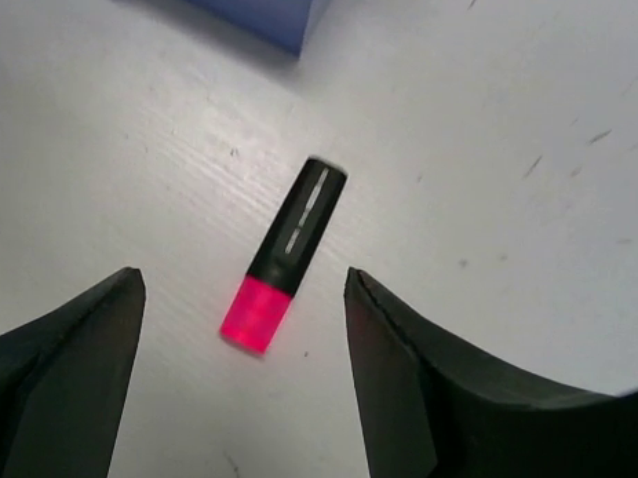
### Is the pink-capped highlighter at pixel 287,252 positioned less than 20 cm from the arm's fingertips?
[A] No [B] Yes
[B]

